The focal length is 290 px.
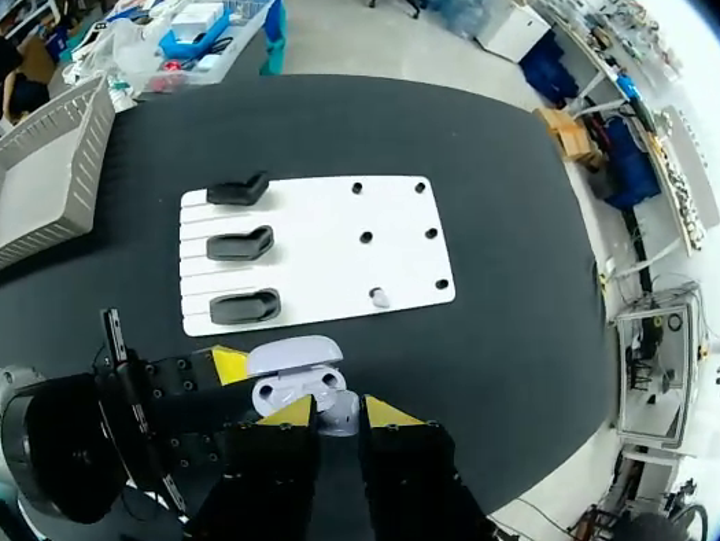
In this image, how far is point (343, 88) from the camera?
372 millimetres

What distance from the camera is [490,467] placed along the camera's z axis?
30.2cm

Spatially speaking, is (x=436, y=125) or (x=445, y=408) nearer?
(x=445, y=408)

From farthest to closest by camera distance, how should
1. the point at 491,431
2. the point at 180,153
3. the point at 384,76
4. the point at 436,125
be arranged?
the point at 384,76
the point at 436,125
the point at 491,431
the point at 180,153

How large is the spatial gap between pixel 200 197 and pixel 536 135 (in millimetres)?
614

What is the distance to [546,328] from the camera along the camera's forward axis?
0.368 meters

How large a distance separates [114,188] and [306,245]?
10.69 inches

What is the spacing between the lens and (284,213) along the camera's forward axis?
29.9 centimetres

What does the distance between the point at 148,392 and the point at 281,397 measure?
0.078 m

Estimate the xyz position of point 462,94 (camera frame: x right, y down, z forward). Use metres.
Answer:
(0.193, -0.326, 0.439)

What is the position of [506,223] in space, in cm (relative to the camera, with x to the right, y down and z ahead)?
(21.7, -7.2, 38.6)

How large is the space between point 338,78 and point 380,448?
1.519 feet

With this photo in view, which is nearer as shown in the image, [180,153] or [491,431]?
[180,153]

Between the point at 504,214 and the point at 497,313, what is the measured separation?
14.8 centimetres

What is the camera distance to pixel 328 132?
346mm

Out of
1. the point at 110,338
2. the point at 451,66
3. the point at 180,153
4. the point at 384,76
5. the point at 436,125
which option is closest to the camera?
the point at 110,338

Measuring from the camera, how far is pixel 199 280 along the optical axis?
0.861ft

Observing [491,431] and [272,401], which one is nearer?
[272,401]

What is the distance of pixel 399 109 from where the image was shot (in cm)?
38.7

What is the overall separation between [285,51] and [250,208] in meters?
1.651

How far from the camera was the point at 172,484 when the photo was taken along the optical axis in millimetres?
113

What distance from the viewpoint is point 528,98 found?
1.825 metres

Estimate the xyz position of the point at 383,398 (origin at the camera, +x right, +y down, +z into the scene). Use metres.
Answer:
(0.027, 0.138, 0.290)
